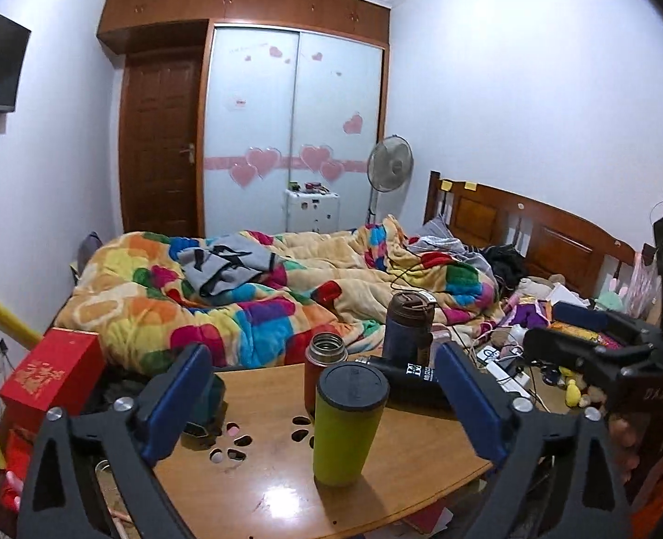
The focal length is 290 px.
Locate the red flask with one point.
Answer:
[324,364]

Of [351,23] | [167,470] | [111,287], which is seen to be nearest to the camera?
[167,470]

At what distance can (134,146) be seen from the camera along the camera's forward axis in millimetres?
2077

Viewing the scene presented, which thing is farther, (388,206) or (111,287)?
(388,206)

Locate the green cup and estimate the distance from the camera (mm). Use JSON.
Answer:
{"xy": [349, 425], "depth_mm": 220}

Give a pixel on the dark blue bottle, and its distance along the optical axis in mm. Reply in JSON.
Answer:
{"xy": [407, 332], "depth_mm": 446}

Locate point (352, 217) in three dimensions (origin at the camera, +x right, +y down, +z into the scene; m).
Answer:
(0.194, -0.467, 2.550)

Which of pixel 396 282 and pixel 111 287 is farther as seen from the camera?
pixel 396 282

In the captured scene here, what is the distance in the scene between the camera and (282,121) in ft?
6.639

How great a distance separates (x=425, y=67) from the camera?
165.4 cm

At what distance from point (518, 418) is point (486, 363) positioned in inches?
34.46

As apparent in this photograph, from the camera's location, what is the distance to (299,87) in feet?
6.376

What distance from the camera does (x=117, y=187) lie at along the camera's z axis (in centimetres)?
213.4

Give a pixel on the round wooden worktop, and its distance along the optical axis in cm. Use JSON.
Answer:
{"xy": [416, 467], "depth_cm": 31.2}

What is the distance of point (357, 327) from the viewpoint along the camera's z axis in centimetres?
79.7

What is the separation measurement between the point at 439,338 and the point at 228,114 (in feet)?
6.858

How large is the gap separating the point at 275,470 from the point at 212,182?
2.155m

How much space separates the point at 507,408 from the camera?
0.243 ft

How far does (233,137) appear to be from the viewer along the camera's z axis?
195.3 cm

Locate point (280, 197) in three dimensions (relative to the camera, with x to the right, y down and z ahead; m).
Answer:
(-0.418, -0.590, 2.275)

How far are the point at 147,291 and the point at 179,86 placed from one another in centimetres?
238.8
